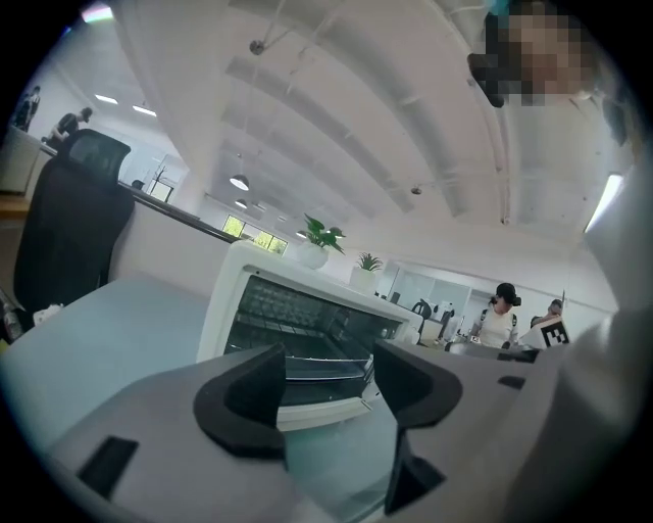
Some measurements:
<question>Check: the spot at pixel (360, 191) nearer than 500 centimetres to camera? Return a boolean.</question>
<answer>True</answer>
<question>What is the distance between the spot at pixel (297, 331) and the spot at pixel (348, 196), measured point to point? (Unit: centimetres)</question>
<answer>Straight line: 437.7 centimetres.</answer>
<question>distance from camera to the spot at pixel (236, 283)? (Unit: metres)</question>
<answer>Around 0.139 metres.</answer>
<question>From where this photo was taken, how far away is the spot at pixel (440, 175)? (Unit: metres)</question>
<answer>The depth is 2.325 metres.</answer>
